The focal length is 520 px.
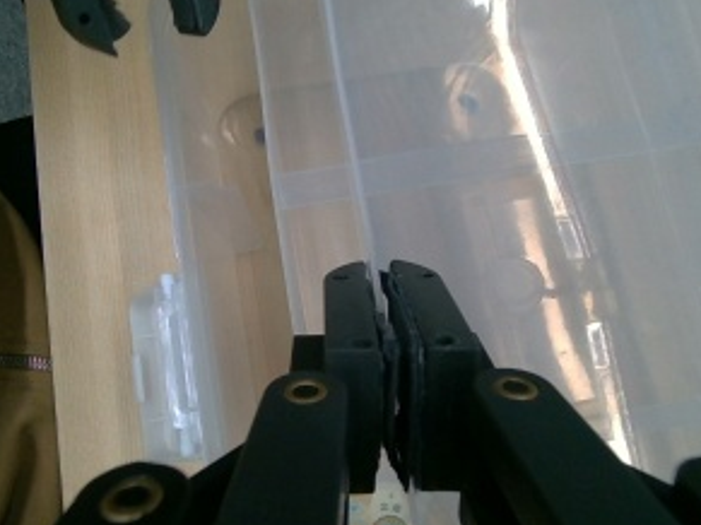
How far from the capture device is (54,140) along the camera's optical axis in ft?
0.945

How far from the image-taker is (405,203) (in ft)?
0.767

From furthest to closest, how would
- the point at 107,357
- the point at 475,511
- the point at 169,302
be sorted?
the point at 107,357
the point at 169,302
the point at 475,511

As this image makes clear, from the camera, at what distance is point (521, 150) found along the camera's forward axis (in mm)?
242

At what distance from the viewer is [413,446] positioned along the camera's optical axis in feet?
0.267

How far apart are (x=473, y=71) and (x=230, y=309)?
0.546 ft

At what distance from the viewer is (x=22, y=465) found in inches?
10.88

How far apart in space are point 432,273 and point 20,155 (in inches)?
14.71

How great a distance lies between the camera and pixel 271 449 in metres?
0.059

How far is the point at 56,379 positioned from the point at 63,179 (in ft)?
0.357

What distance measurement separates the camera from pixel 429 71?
0.237 metres

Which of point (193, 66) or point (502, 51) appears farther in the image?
point (193, 66)

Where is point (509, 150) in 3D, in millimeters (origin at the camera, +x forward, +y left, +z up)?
(241, -72, 51)

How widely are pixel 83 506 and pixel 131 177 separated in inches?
10.34

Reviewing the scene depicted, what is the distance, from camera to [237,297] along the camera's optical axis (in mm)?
274

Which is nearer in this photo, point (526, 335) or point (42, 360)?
point (526, 335)

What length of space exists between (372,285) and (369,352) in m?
0.040

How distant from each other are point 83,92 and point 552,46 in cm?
25.2

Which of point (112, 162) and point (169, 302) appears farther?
point (112, 162)

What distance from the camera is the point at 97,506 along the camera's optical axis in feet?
0.172

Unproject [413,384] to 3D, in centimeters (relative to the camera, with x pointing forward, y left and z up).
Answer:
(8.0, -1.0, -1.9)

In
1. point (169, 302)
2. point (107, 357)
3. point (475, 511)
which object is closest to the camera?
point (475, 511)

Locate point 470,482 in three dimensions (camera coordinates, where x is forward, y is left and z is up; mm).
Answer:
(75, -17, -32)
